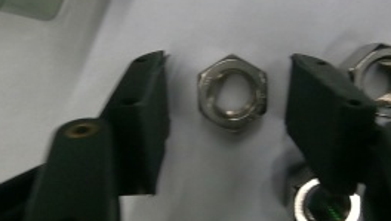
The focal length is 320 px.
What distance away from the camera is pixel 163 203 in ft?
0.370

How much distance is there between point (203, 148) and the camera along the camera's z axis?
0.359 feet

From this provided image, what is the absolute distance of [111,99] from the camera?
78mm

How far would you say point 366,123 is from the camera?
0.070 metres

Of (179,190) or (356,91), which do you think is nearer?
(356,91)

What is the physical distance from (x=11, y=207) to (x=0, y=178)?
5.9 cm

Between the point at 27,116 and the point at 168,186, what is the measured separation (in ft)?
0.178

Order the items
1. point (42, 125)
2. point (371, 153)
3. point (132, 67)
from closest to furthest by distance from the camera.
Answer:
point (371, 153), point (132, 67), point (42, 125)

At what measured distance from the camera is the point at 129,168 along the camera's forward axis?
0.077 m

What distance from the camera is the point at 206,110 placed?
0.096m

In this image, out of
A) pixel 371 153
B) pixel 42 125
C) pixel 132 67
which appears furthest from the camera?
pixel 42 125

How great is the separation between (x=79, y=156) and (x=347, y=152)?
0.193ft

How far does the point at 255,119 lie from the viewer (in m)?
0.097

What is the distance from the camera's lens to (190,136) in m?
0.109

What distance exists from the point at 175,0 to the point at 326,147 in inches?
2.57

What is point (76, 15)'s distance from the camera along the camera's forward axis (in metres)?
0.108

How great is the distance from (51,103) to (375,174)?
0.100m

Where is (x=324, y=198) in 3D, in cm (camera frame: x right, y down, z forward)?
(4.2, 2.8, 10.2)

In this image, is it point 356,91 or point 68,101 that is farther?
point 68,101

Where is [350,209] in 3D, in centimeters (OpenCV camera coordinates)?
(4.8, 3.1, 9.7)

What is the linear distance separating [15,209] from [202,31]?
0.071m

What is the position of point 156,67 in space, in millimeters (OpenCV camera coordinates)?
(-11, -12, 90)

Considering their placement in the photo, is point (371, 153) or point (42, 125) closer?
point (371, 153)
